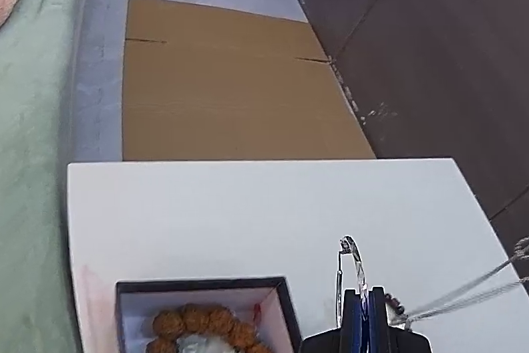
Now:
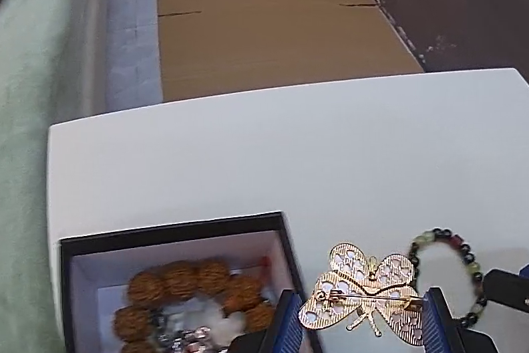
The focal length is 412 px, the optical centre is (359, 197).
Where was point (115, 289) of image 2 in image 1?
[137, 319]
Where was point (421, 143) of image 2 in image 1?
[372, 221]
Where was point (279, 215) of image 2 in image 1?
[282, 278]
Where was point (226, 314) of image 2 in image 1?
[236, 351]
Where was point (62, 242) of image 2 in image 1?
[118, 283]
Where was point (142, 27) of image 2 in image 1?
[109, 47]
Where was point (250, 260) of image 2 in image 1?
[243, 306]
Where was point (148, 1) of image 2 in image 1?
[118, 22]
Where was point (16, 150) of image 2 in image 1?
[33, 179]
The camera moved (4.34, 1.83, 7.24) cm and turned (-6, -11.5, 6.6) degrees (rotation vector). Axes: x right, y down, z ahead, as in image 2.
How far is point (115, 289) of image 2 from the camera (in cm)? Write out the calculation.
In image 1: (137, 319)
Lens distortion: too large to triangulate
Depth by eye ~ 18.7 cm
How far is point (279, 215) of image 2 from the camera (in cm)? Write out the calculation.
In image 1: (282, 278)
Lens distortion: small
With the camera's turn undone = (282, 278) rotated by (6, 11.5, -6.6) degrees = (373, 236)
Shift in x = 373 - 279 = 94 px
Pixels from centre = 373 - 359 = 14 px
Depth = (focal length * move right - pixels from centre * move ahead) / shift = (412 * 4.34 - 14 * 7.24) / 94 = (1788.08 - 101.36) / 94 = 1686.72 / 94 = 17.9 cm
